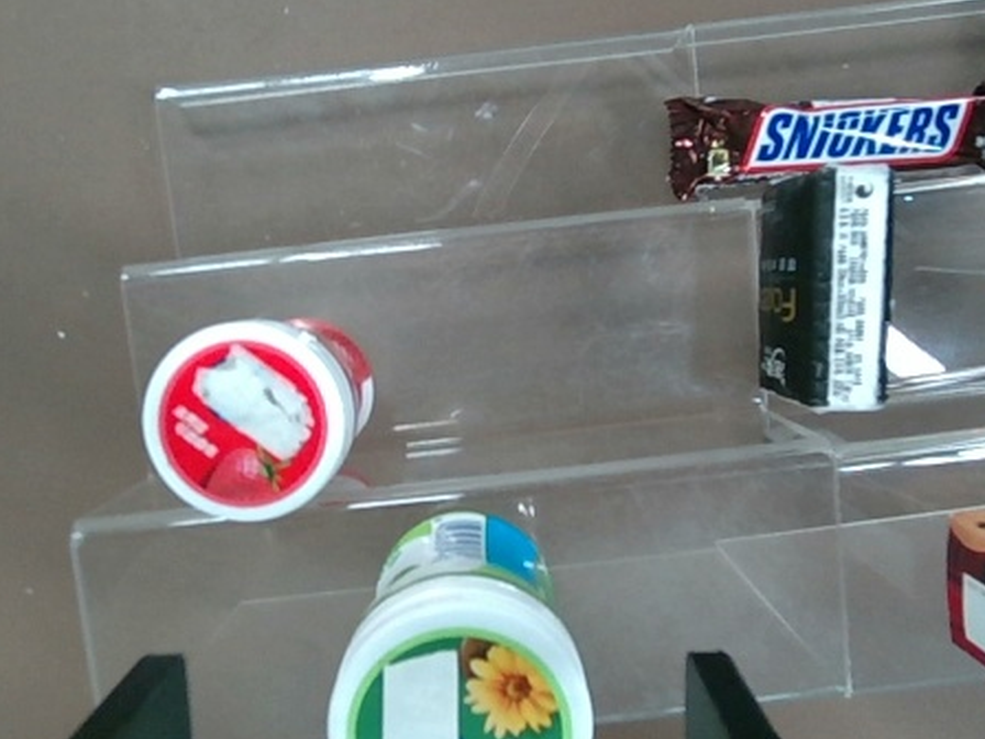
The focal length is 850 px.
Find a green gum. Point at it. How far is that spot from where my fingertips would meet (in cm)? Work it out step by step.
Where the fingertips would meet: pixel (440, 662), depth ≈ 15.5 cm
Green gum: pixel (460, 718), depth ≈ 16.9 cm
Ahead = object depth - fingertip depth = 16.9 - 15.5 = 1.4 cm
Right of the fingertips ≈ 0.3 cm
Down from the fingertips ≈ 1.6 cm
Distance = √(ahead² + right² + down²) = √(1.4² + 0.3² + 1.6²) = 2.1 cm
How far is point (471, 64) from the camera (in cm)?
38.8
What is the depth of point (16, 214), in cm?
38.9
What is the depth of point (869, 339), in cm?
25.8
